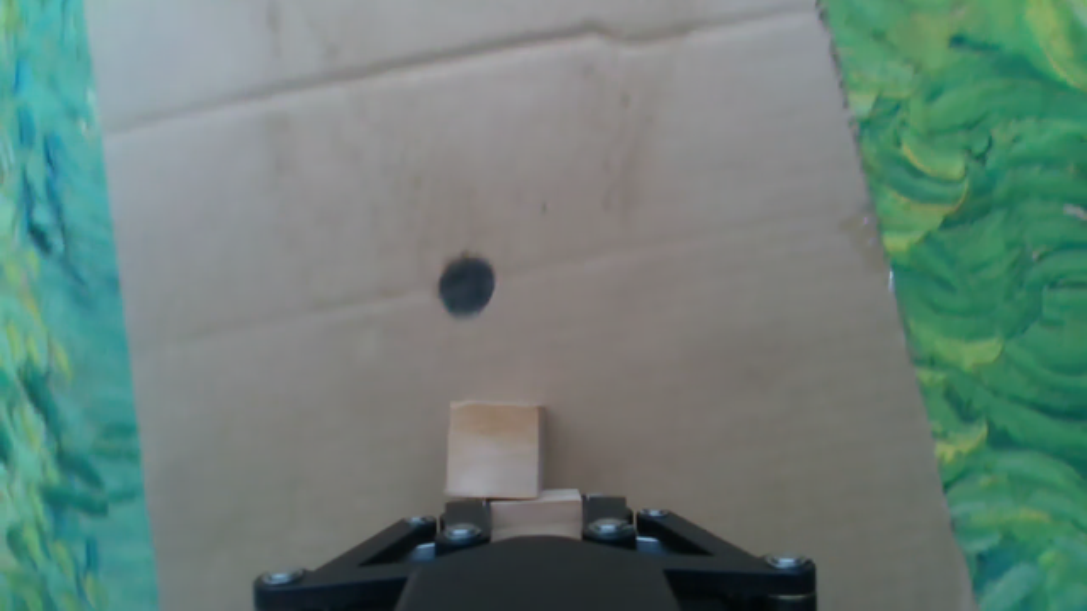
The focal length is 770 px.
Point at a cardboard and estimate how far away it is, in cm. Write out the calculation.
Location: (602, 143)
Endpoints: (126, 305), (892, 305)
Size in pixels = 892 − 126 = 766 px
Real size ≈ 28.9 cm
Depth = focal length × real size ÷ size in pixels = 770 × 28.9 ÷ 766 = 29.1 cm
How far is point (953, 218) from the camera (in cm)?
29.1
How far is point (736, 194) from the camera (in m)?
0.29
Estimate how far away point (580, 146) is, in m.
0.29
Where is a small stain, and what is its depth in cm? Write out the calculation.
Location: (466, 285)
Endpoints: (441, 299), (493, 273)
Size in pixels = √((493 − 441)² + (299 − 273)²) = 58 px
Real size ≈ 2.2 cm
Depth = focal length × real size ÷ size in pixels = 770 × 2.2 ÷ 58 = 29.2 cm
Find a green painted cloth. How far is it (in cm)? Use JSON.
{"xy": [963, 68], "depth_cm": 29.7}
